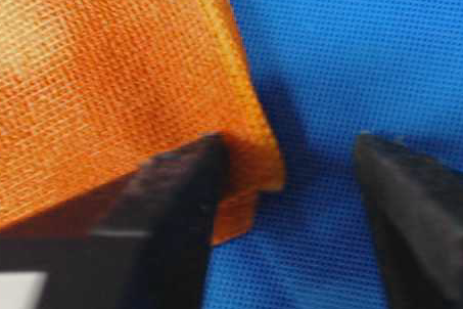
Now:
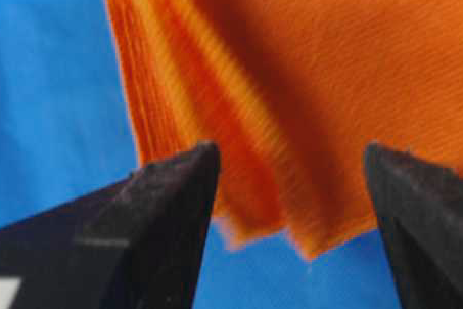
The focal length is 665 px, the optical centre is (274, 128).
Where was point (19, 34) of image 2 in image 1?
out of view
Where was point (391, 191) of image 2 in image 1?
on the gripper
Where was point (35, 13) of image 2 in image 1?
out of view
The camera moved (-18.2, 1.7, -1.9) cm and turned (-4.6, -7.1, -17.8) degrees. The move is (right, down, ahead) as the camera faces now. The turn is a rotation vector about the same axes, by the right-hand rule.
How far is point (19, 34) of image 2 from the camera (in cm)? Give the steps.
Match in image 1: out of view, so can't triangulate
Depth by eye ≈ 22.5 cm
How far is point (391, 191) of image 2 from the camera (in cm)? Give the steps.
Match in image 1: it moves with the camera, so can't triangulate
Depth by eye ≈ 13.7 cm
